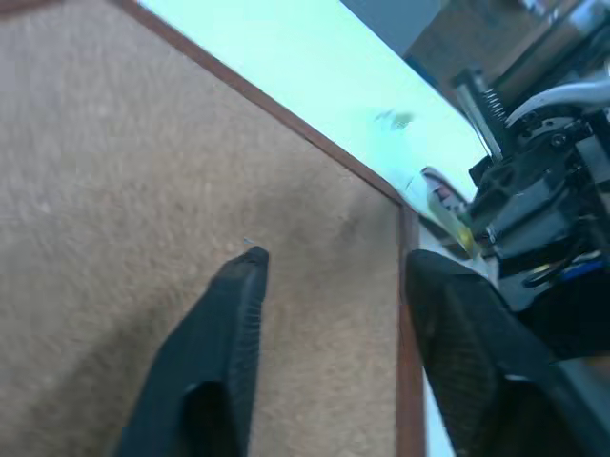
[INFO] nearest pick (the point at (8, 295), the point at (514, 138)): The point at (8, 295).
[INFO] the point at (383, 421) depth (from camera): 0.18 metres.
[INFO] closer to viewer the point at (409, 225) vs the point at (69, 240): The point at (69, 240).
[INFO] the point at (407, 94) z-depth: 0.51 metres.
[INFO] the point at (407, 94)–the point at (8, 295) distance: 0.50 metres.
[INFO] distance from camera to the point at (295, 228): 0.22 metres.
